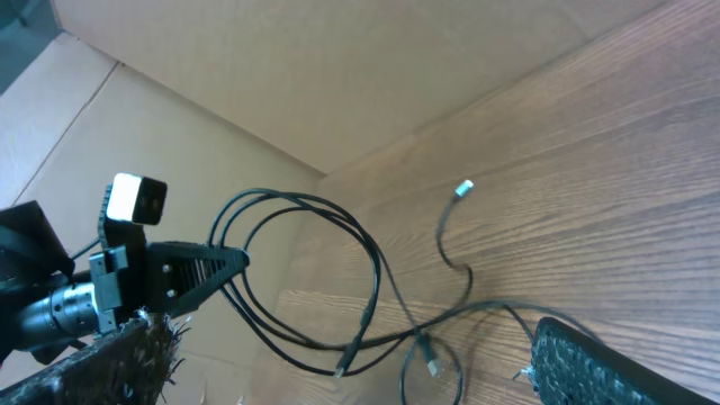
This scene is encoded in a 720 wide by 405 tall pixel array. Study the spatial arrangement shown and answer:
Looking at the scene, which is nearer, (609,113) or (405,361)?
(609,113)

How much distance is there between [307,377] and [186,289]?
0.536 m

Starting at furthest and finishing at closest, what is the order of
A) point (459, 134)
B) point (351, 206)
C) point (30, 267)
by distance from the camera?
point (351, 206) → point (459, 134) → point (30, 267)

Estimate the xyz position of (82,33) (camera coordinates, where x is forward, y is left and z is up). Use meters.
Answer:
(0.853, 0.647, 0.395)

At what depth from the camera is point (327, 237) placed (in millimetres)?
961

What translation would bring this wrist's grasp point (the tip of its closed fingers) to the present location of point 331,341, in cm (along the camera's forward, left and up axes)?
(63.8, 5.1, -24.8)

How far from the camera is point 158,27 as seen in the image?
748 mm

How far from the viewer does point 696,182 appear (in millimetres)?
324

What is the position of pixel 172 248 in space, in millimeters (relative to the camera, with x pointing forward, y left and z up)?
(303, 153, -40)

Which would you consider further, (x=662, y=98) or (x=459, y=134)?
(x=459, y=134)

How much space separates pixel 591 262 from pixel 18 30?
11.907 feet

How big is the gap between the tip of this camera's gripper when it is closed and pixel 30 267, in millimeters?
330

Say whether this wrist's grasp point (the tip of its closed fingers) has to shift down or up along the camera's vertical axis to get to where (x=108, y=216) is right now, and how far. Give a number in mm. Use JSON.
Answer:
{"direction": "up", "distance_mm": 21}

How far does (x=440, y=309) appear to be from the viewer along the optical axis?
0.522m

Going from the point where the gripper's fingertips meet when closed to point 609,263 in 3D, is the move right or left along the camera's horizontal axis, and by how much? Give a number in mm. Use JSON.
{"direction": "right", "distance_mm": 250}

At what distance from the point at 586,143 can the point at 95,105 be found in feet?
3.510

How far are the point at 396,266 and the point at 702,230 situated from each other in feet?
1.379

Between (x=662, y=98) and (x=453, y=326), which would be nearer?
(x=662, y=98)

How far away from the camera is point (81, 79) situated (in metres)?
0.913

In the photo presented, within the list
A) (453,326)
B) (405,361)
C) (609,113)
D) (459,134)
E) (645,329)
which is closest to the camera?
(645,329)

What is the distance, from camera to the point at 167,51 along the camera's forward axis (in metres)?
0.815

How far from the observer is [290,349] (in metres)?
0.868

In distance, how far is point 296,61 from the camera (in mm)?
718

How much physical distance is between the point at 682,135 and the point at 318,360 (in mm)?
678

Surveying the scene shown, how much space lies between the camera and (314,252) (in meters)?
0.995

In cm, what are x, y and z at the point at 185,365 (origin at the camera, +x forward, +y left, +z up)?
(93.5, 44.3, -42.4)

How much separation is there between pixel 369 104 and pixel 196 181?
55.7cm
